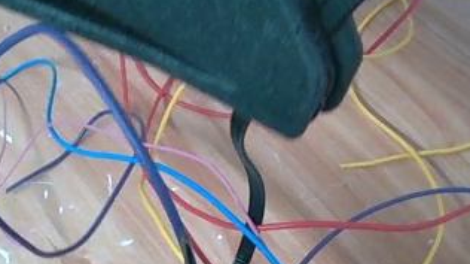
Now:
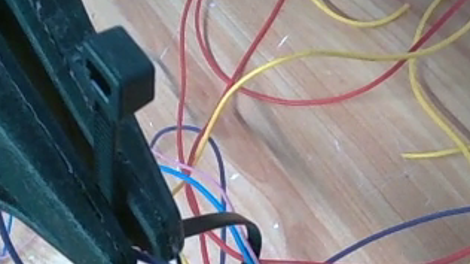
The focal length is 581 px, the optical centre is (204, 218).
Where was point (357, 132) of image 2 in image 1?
[296, 145]
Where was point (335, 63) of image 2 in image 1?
hidden
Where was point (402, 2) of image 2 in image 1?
hidden
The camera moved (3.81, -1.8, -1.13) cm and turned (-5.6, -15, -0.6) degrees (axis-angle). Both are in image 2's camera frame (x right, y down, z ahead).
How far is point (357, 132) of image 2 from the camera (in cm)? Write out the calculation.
Match in image 1: (296, 145)
Lens distortion: small
With the camera's turn undone = (296, 145) rotated by (5.6, 15, 0.6) degrees = (467, 79)
Parallax in x = 467 - 357 = 110 px
Pixels from centre = 467 - 204 = 263 px
Depth = (focal length * move right - pixels from centre * move ahead) / parallax = (581 * 3.81 - 263 * (-1.13)) / 110 = (2213.61 - (-297.19)) / 110 = 2510.8 / 110 = 22.8 cm
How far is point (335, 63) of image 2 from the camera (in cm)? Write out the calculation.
Match in image 1: hidden, so can't triangulate
Depth by eye ~ 23.9 cm
